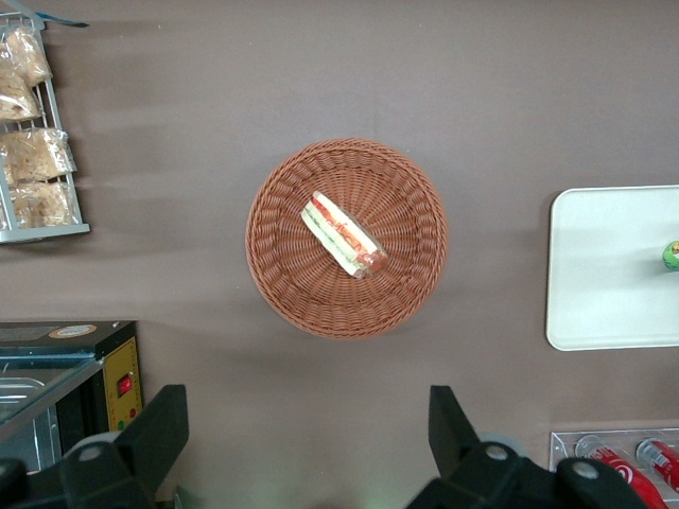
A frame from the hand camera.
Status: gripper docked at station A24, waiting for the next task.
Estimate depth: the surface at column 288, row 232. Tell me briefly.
Roughly 61.0 cm.
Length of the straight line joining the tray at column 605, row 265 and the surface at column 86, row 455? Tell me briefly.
About 72.8 cm, straight-line.
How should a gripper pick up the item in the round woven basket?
Grip it gently by its sides so the soft food inside isn't squashed.
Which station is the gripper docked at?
The gripper is docked at station A24.
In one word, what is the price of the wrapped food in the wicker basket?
Unknown
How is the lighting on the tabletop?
Fairly even, with soft shadows
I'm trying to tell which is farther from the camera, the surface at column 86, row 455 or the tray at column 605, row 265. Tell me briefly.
The tray at column 605, row 265.
